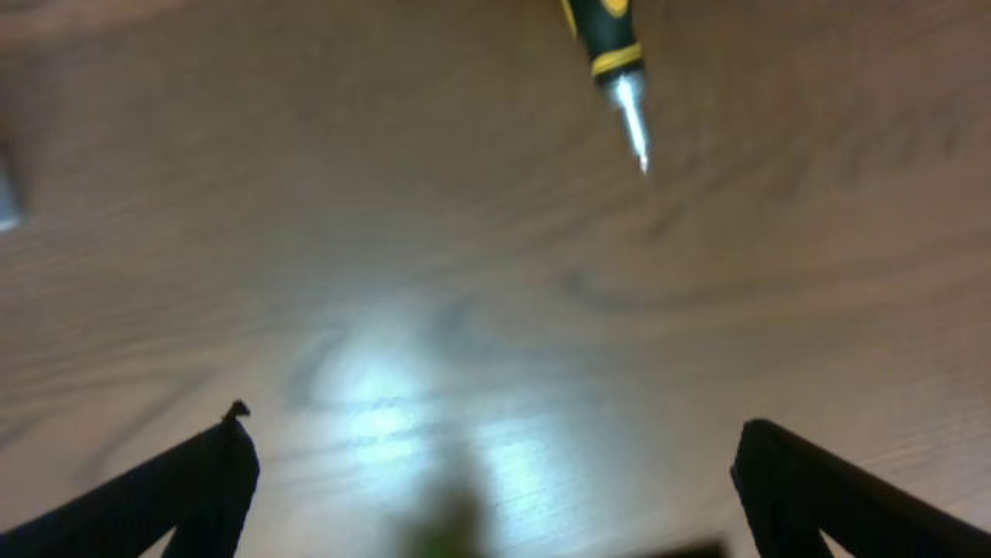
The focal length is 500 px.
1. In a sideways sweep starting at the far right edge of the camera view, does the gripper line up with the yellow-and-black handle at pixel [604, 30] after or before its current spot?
Before
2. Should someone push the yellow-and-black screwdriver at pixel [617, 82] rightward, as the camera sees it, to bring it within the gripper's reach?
No
